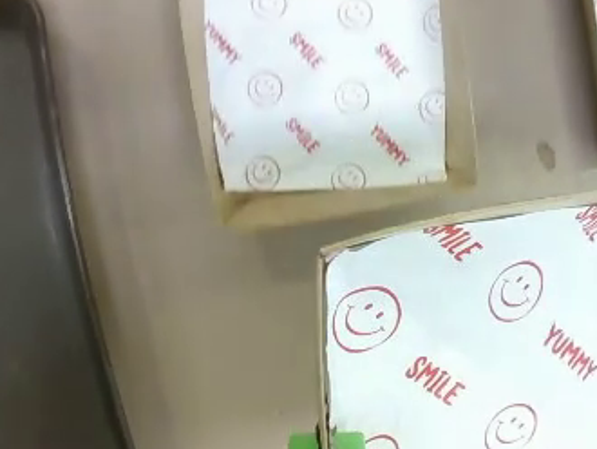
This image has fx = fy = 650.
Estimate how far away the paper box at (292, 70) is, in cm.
33.3
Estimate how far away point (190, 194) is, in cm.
33.3
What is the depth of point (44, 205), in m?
0.321
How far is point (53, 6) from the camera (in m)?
0.303
